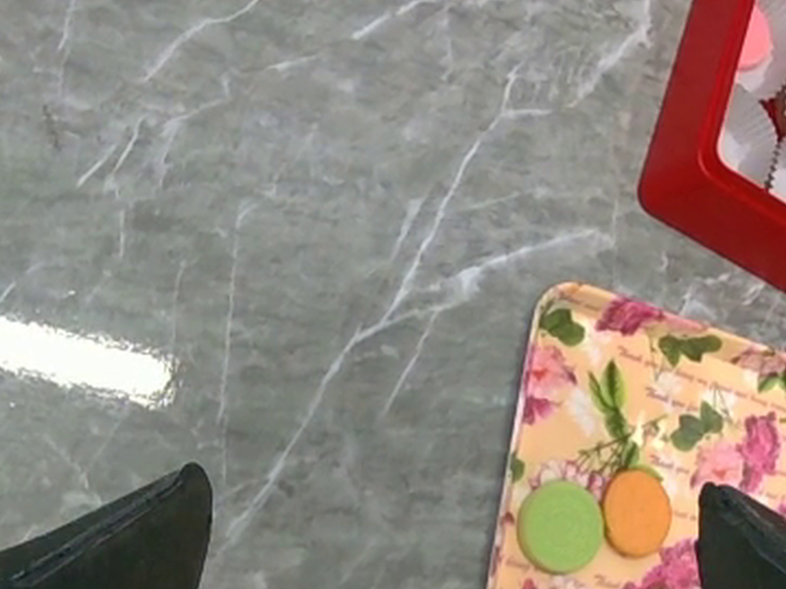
<question>Estimate the left/right move needed to align the gripper with the floral tray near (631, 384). Round it.</question>
<answer>right by 0.08 metres</answer>
<question>What is the distance that the fingertips are from the green cookie? Round it.</question>
<answer>0.27 metres</answer>
<question>Give the lateral move that would center the gripper on the red box near (695, 193). Round it.</question>
<answer>right by 0.11 metres</answer>
<question>What distance along the pointing axis separates the jaws from the floral tray? Round it.</question>
<answer>0.21 metres</answer>
<question>Along the tool's pointing axis, how far past the tip is the red box near (695, 193)? Round it.</question>
<answer>0.28 metres</answer>
